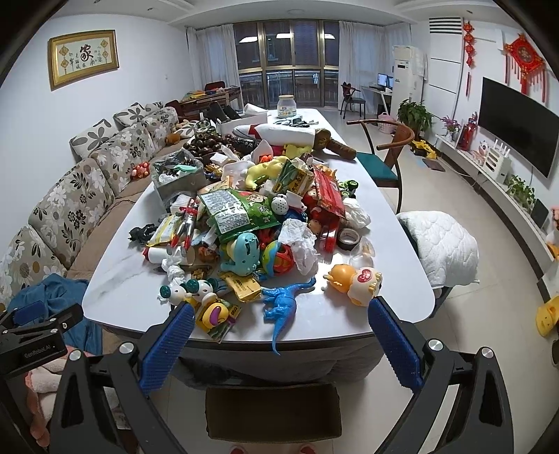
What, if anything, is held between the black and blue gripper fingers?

Nothing

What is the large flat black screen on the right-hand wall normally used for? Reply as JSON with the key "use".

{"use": "watching television or videos"}

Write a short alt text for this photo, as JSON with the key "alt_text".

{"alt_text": "A robot's view of a living room with a white table piled with colourful toys and packets, beside a floral-patterned sofa"}

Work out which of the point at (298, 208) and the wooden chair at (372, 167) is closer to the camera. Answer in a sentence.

For the point at (298, 208) versus the wooden chair at (372, 167), closer to the camera is the point at (298, 208).

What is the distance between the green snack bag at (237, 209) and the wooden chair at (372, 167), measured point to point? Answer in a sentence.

Going straight from the green snack bag at (237, 209) to the wooden chair at (372, 167) covers 120.1 centimetres.

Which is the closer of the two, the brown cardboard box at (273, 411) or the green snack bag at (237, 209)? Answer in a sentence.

Out of the brown cardboard box at (273, 411) and the green snack bag at (237, 209), closest to the camera is the green snack bag.

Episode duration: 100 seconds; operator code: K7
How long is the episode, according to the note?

The episode lasts 100 seconds.

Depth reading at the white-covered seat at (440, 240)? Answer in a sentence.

The camera sees the white-covered seat at (440, 240) at a depth of 68.4 centimetres.

